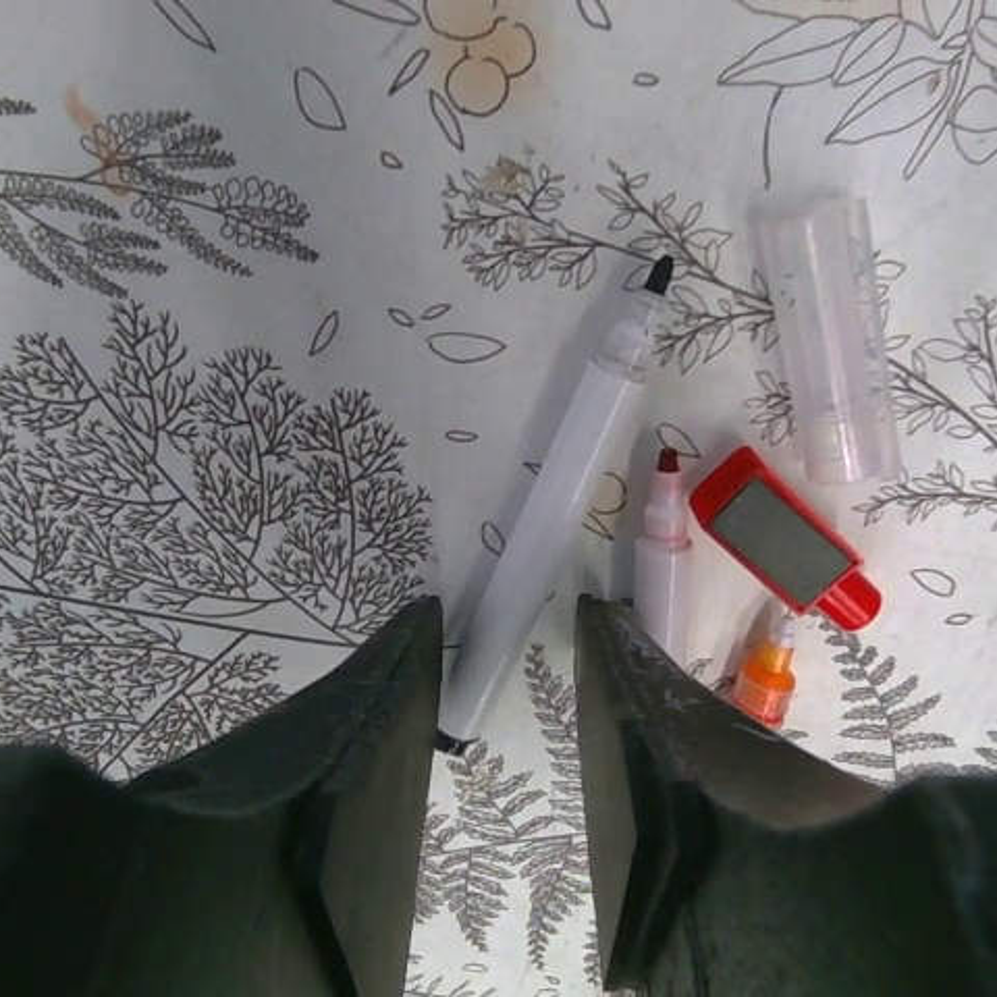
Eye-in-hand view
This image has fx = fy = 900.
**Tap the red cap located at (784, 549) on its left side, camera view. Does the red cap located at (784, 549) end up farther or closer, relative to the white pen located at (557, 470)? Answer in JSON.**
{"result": "farther"}

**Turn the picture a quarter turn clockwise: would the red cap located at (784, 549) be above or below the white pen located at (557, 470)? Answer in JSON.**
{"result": "below"}

